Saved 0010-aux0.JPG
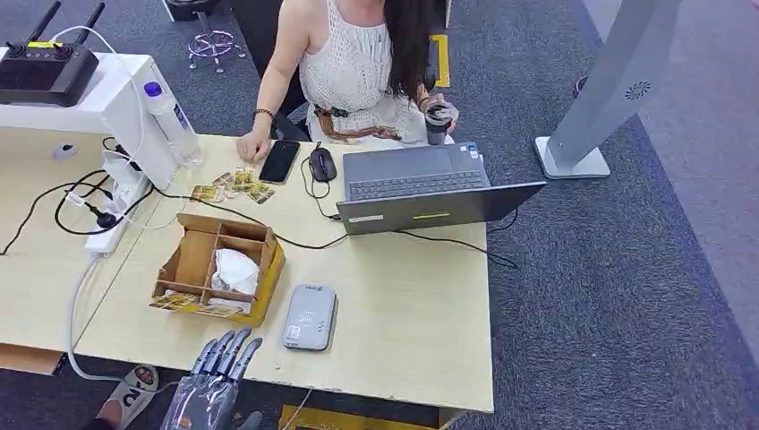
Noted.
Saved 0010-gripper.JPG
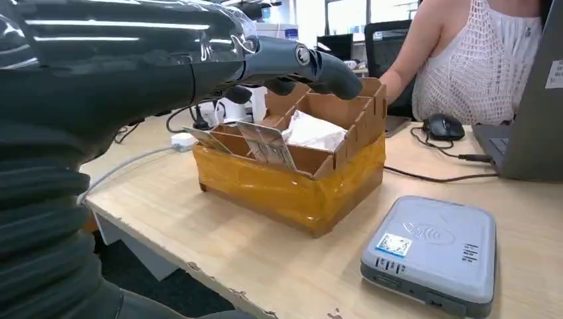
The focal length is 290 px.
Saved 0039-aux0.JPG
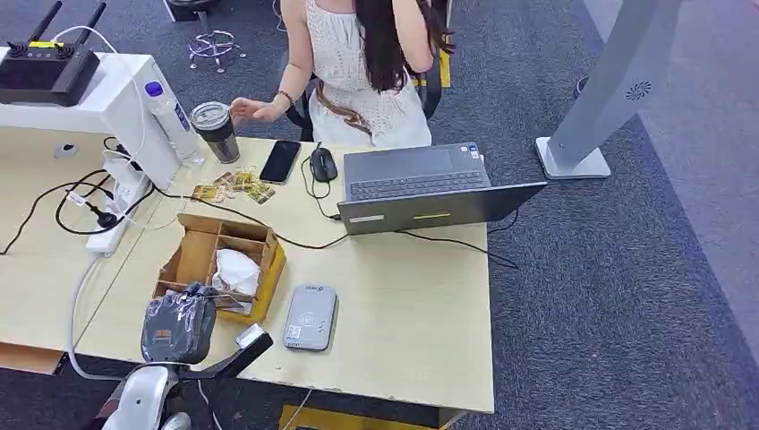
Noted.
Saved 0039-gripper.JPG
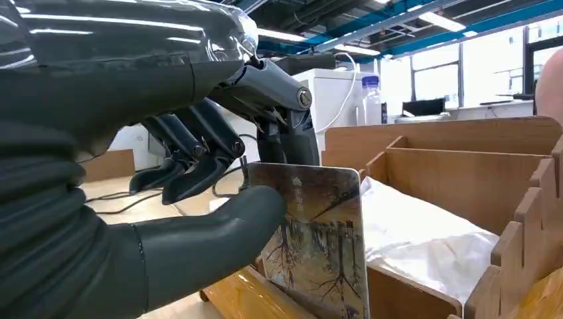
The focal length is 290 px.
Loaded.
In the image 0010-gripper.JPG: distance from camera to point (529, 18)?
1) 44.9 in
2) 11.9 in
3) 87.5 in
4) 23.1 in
4
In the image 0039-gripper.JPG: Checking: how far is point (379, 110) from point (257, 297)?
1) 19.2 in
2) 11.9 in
1
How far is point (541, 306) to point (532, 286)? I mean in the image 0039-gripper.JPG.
0.4 in
